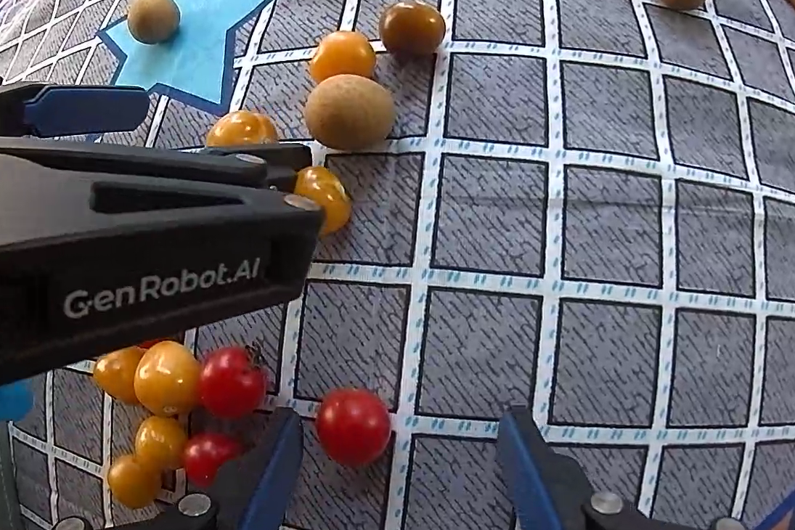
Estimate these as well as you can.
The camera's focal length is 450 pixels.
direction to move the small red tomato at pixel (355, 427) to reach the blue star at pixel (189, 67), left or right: left
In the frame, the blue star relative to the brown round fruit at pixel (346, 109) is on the left.
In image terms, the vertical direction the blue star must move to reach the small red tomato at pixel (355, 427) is down.
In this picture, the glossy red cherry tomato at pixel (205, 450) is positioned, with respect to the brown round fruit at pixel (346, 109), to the left.
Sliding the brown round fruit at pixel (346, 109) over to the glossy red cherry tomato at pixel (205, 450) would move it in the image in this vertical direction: down.
